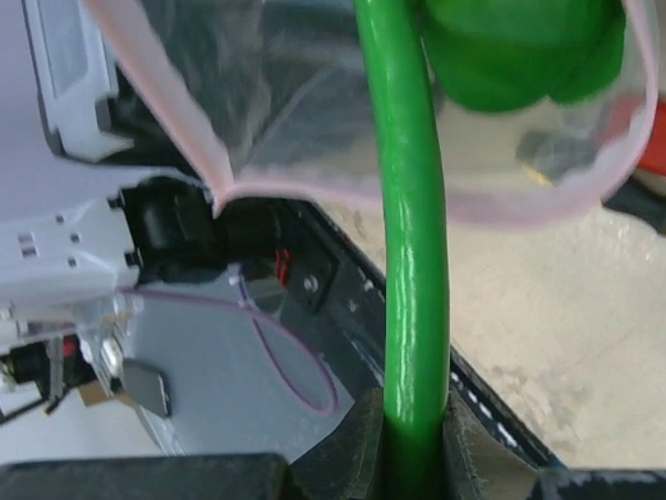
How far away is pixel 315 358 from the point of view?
55.9 centimetres

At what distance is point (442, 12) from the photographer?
6.48 inches

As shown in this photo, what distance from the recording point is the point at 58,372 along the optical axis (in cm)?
168.5

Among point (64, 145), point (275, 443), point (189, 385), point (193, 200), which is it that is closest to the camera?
point (64, 145)

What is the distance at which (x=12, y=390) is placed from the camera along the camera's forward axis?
1.631m

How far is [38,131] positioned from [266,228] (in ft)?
1.117

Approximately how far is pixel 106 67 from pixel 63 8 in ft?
0.226

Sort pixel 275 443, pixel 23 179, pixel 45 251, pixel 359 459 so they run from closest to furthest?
pixel 359 459 < pixel 45 251 < pixel 275 443 < pixel 23 179

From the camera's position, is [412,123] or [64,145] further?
[64,145]

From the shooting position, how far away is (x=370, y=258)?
1.560 feet

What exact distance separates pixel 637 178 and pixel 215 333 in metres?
0.580

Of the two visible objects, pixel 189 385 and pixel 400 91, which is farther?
pixel 189 385

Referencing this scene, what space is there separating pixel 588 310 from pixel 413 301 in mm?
243

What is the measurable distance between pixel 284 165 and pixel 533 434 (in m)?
0.282

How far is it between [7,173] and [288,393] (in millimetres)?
425

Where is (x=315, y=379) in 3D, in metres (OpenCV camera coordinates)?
(-0.016, 0.132, 0.573)

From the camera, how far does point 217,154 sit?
7.14 inches

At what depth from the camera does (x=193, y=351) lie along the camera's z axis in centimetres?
81.6

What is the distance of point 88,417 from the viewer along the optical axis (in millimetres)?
2616

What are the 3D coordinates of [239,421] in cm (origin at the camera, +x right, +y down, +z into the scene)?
(-11.6, 22.0, 73.4)

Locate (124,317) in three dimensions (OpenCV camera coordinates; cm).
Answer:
(-34.8, 11.6, 100.8)

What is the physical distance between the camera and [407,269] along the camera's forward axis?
0.398 feet

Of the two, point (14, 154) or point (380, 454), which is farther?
point (14, 154)
